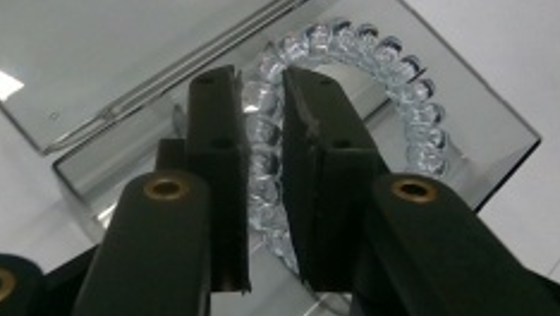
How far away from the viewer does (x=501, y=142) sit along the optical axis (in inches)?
10.50

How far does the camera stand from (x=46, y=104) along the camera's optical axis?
0.767 ft

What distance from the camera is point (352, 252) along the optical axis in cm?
9.3

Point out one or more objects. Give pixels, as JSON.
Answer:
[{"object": "clear beaded bracelet", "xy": [352, 80]}]

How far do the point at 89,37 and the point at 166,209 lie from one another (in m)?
0.21

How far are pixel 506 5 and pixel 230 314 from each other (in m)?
0.26

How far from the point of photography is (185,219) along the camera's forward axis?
73mm

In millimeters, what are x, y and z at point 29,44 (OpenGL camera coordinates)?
(-122, 56, -242)

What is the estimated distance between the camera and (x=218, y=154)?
87 millimetres

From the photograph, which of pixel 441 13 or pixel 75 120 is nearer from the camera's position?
pixel 75 120

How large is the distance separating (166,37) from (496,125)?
6.67 inches

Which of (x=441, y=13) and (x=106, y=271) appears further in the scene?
(x=441, y=13)

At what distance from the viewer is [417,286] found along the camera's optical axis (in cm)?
6.6

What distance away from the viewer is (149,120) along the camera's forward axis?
0.733 ft

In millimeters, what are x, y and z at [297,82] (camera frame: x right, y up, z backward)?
(4, 17, -116)

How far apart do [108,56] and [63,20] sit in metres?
0.03

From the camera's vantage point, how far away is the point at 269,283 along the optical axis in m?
0.23

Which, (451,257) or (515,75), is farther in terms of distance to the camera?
(515,75)
